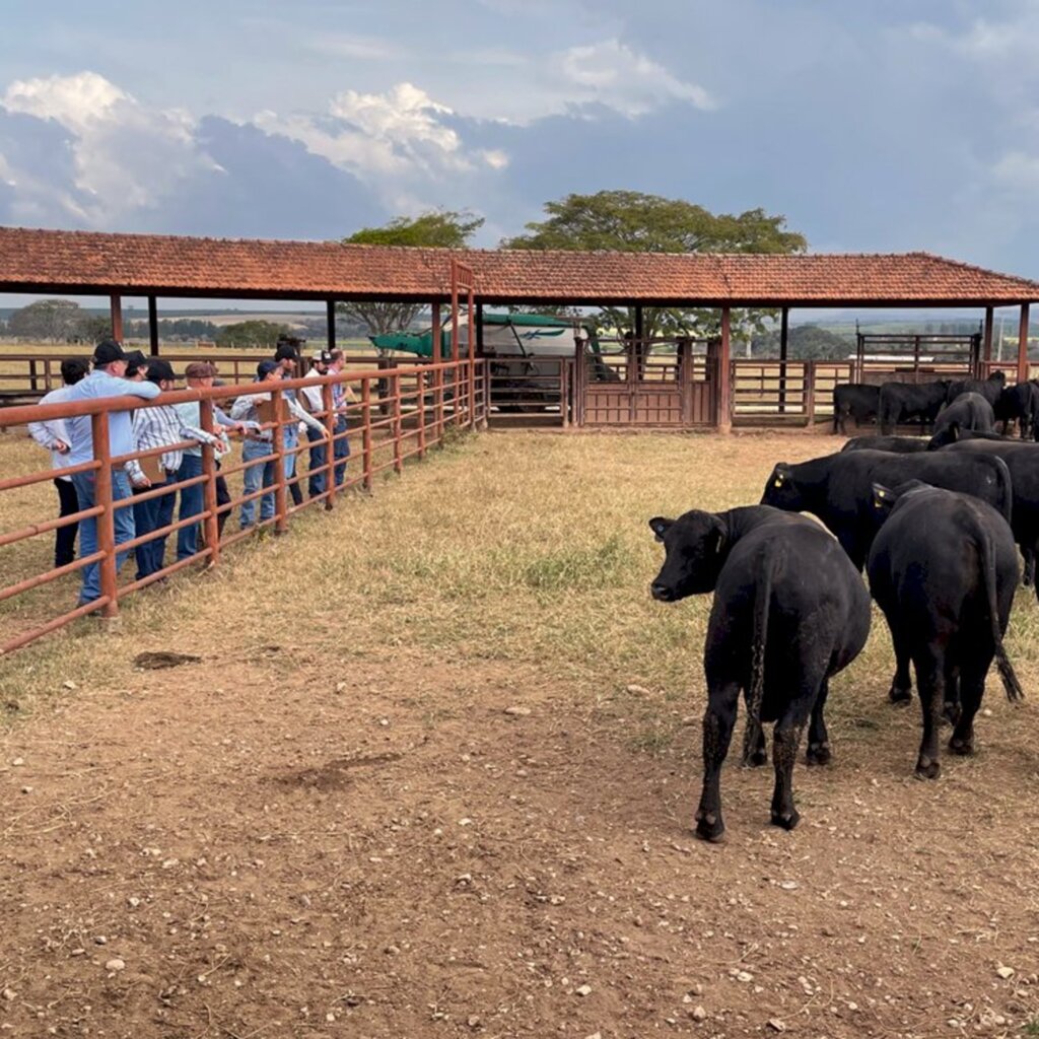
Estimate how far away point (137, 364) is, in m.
7.50
